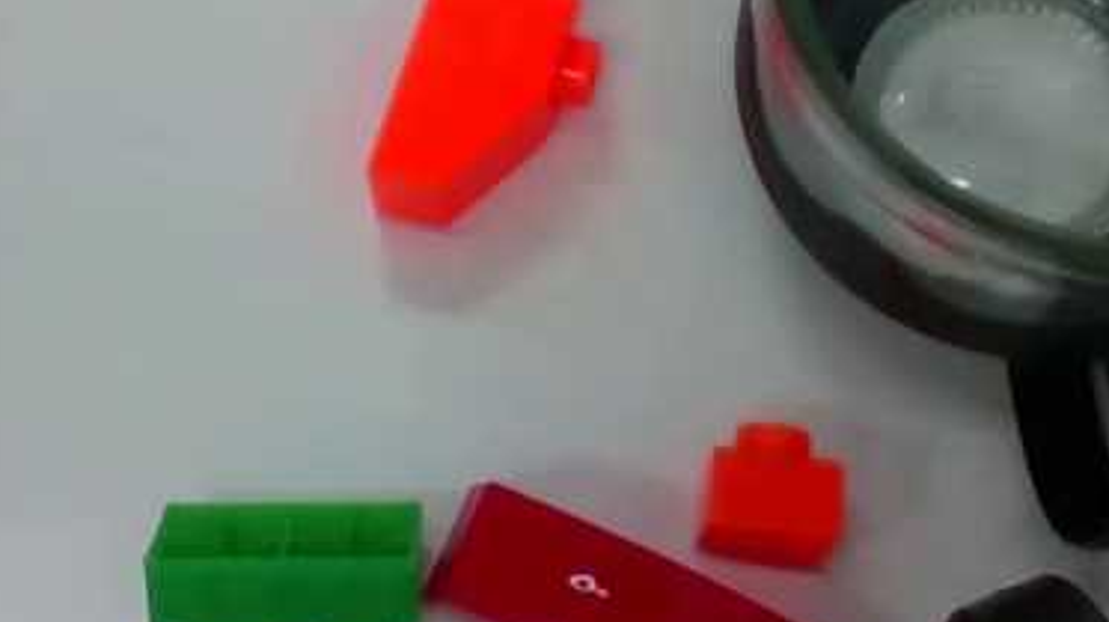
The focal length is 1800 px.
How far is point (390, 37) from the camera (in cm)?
24.3
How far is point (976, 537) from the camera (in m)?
0.218
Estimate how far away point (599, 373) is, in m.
0.227
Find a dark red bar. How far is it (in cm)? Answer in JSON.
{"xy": [602, 602], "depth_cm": 20.8}
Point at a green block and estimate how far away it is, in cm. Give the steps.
Pixel: (236, 572)
Opposite edges: (147, 577), (420, 577)
Span in pixels = 420 - 147 = 273 px
Actual span ~ 3.1 cm
Depth = focal length * actual span / span in pixels = 1800 * 3.1 / 273 = 20.4 cm
